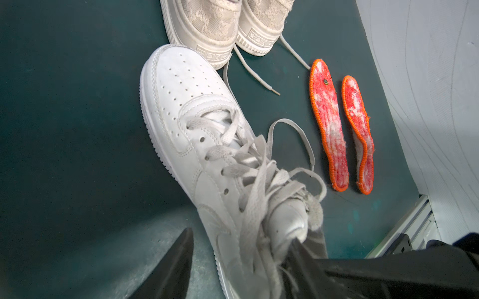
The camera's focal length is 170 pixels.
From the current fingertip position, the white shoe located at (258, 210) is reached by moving 11 millimeters right, 20 millimeters up and 2 millimeters forward.
